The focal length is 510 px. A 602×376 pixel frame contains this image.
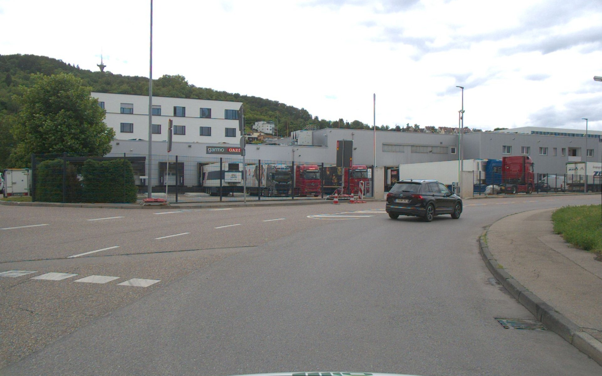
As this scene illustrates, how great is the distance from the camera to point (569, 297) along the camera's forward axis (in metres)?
6.72

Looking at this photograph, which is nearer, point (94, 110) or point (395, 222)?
point (395, 222)

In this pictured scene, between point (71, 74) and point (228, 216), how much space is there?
25.1 meters

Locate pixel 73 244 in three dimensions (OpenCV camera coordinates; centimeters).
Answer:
(-502, 123, 1093)

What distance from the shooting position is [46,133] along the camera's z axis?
35671 millimetres

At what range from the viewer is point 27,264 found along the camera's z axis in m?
8.56

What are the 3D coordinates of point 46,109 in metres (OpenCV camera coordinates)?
(-19.25, -5.35, 37.64)

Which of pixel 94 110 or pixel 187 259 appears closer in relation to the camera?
pixel 187 259

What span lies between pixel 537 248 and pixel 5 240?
1185cm

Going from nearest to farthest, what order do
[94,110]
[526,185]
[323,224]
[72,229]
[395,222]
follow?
[72,229]
[323,224]
[395,222]
[94,110]
[526,185]

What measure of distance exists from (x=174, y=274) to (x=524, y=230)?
11724 millimetres

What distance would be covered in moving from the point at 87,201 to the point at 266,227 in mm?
10377

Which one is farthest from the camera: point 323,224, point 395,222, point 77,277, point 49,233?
point 395,222

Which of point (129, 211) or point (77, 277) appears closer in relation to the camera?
point (77, 277)

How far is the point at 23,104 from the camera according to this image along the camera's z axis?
37.5 m

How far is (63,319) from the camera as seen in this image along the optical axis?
17.9 ft

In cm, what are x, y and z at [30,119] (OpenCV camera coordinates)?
(-1967, -446, 3617)

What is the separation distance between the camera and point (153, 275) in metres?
7.95

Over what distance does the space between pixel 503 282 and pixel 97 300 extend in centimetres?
629

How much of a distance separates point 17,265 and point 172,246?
318cm

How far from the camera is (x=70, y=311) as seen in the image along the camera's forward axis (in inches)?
226

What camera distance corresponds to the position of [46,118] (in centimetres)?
3647

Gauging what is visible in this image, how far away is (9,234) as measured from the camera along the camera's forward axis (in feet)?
40.3
